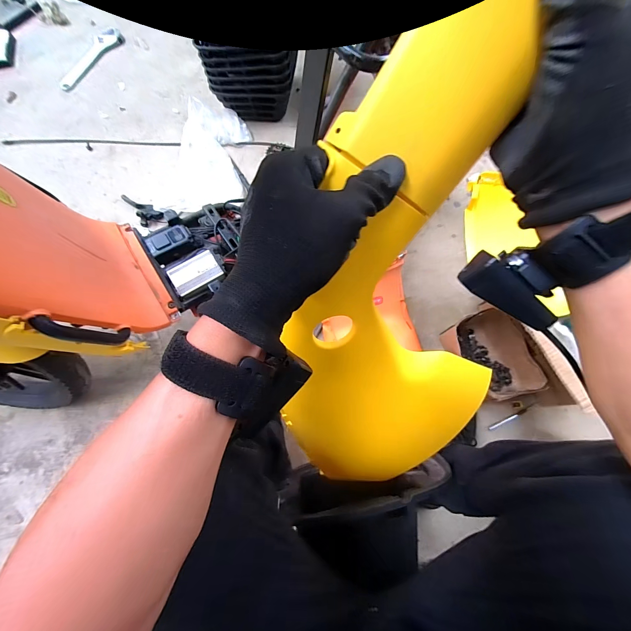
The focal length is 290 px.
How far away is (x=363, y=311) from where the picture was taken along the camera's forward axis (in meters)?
0.27

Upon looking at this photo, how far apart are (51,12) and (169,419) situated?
6.303 ft

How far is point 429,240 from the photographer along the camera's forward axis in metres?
0.85

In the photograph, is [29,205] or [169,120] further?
[169,120]

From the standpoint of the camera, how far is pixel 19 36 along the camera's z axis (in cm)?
112.7

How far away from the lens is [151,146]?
95.6cm

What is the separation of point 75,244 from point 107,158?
692 mm

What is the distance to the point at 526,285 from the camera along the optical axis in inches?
8.01

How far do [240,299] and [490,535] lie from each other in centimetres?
40.0

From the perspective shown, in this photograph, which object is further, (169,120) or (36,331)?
(169,120)

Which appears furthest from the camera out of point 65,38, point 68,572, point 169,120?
point 65,38

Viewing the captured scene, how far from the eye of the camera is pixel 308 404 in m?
0.35

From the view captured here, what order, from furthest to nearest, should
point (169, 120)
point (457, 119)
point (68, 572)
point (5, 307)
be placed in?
point (169, 120) → point (5, 307) → point (457, 119) → point (68, 572)

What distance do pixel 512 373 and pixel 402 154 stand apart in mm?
733

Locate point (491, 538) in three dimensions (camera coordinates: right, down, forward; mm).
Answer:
(203, 256, 328)

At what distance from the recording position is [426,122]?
176mm

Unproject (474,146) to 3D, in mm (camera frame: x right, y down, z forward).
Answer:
(107, -113, 191)

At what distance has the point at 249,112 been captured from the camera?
0.96 m

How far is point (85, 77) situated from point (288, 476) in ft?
5.00

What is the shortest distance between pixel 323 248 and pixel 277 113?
1.03m

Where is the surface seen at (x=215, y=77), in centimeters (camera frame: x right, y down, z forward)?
(-30.3, -71.9, 86.1)

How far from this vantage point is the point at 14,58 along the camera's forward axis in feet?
3.55

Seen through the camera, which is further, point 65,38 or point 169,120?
point 65,38
